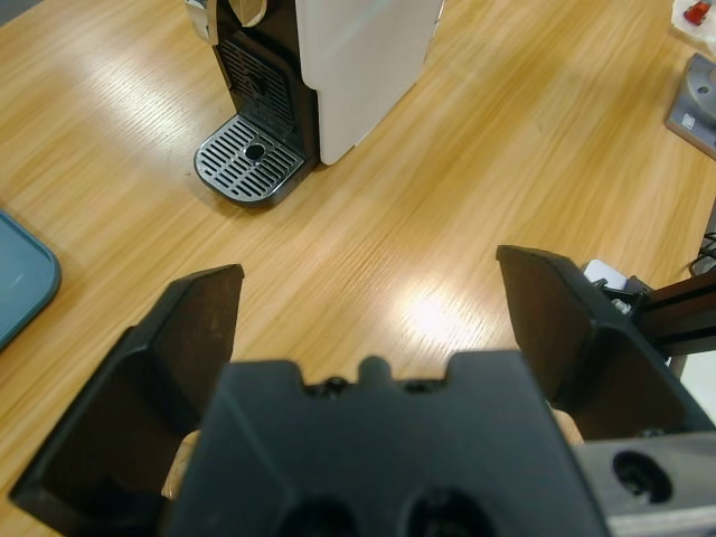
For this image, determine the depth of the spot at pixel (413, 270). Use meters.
Close to 0.321 meters.
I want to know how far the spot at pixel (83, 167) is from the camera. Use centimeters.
Its depth is about 31.2 centimeters.
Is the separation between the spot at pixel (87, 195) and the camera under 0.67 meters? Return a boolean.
True
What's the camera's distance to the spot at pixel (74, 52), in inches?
13.8 inches.
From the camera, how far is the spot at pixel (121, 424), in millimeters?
That's 71 millimeters.
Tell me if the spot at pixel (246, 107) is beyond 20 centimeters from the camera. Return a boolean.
True
